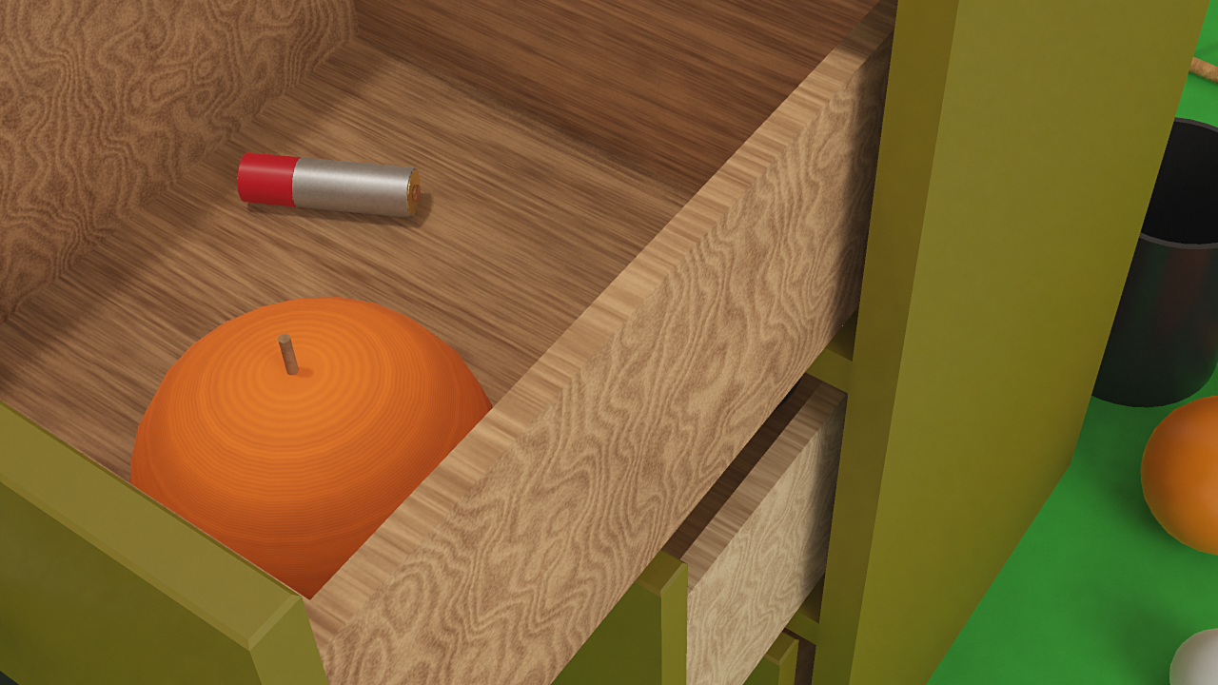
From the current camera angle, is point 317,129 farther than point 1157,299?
No

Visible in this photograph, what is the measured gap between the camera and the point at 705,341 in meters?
0.37

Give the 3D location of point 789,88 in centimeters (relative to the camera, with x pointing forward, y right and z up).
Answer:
(43.5, 4.7, 6.6)

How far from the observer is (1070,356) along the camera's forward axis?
641mm

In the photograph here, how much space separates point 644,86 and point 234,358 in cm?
16.6

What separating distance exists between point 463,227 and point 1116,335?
38.6 centimetres

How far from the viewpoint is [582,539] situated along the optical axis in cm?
36.3

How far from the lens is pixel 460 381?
361 mm

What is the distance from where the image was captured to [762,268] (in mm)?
383

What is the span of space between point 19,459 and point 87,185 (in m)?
0.19

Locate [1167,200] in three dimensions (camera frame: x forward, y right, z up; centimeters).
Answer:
(79.0, 26.2, 6.7)

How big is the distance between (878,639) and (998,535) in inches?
5.27

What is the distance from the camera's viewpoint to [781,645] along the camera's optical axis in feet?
1.83

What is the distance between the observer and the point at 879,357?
436 mm

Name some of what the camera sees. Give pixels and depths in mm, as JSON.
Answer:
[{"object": "battery", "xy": [328, 185], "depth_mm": 473}]

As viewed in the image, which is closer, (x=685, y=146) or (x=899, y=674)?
(x=685, y=146)

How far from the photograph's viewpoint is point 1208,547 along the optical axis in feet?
2.31
